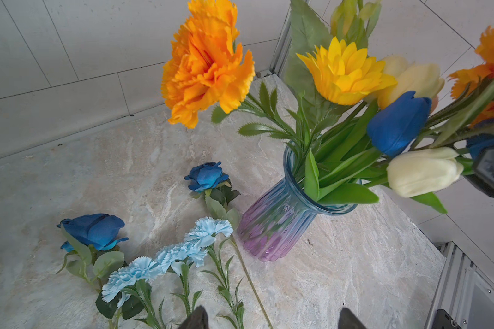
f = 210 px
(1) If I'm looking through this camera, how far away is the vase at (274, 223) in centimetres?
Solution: 30.4 cm
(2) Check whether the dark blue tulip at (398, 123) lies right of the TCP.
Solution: yes
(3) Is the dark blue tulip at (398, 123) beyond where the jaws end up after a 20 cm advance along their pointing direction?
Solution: no
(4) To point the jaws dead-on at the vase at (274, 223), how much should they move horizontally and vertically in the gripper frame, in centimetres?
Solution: left: 0.2 cm, down: 8.8 cm
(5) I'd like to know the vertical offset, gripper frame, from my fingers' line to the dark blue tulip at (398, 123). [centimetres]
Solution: up: 6.0 cm
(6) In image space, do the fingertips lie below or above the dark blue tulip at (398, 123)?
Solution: below
